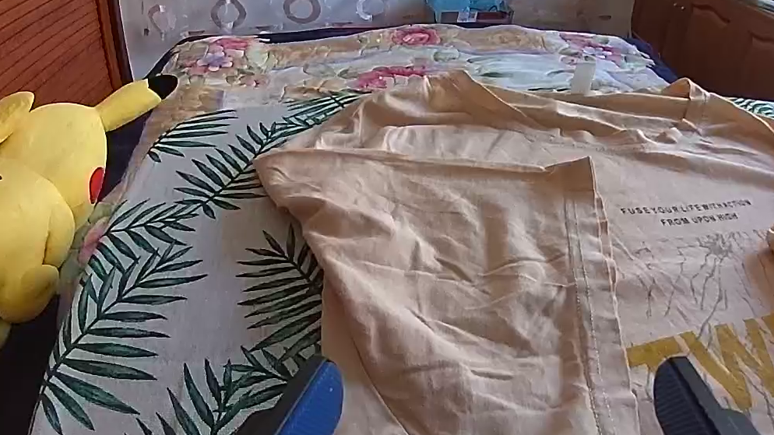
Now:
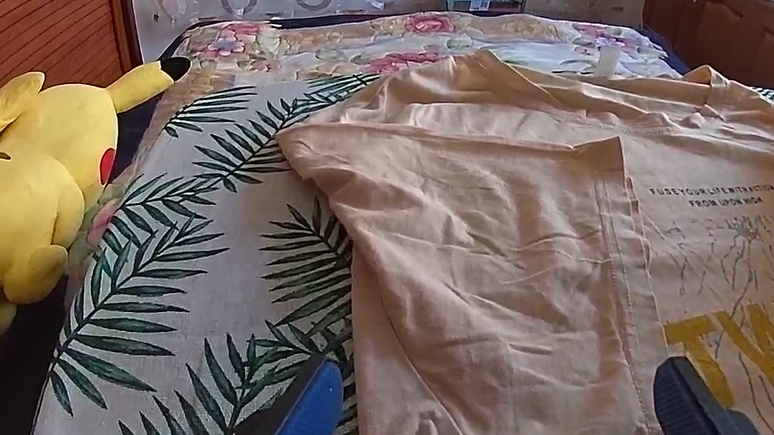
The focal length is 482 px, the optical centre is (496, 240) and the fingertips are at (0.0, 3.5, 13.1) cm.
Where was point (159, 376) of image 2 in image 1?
[142, 399]
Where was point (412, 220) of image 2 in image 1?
[380, 248]
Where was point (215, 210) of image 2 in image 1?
[195, 237]
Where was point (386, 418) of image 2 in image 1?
out of view
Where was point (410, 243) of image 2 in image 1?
[378, 271]
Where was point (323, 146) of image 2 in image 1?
[298, 173]
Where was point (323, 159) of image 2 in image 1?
[297, 186]
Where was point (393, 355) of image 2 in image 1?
[359, 381]
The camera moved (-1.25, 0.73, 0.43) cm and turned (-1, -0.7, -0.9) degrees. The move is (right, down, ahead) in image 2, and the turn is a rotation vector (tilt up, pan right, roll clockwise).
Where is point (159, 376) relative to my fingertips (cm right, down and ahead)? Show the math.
Same point in image 1: (142, 399)
Lens distortion: too large to triangulate
Depth ≈ 14.5 cm
Right of the camera ≈ -12.9 cm
Down from the camera ≈ 5.2 cm
Offset = (right, down, depth) − fingertips = (-12.9, 5.2, 14.5) − (0.0, 3.5, 13.1) = (-12.9, 1.7, 1.4) cm
Is that point where the fingertips would close? no
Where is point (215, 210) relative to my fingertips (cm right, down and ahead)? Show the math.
Same point in image 1: (195, 237)
Lens distortion: too large to triangulate
Depth ≈ 21.7 cm
Right of the camera ≈ -14.5 cm
Down from the camera ≈ -1.5 cm
Offset = (right, down, depth) − fingertips = (-14.5, -1.5, 21.7) − (0.0, 3.5, 13.1) = (-14.5, -5.0, 8.6) cm
Is that point where the fingertips would close? no
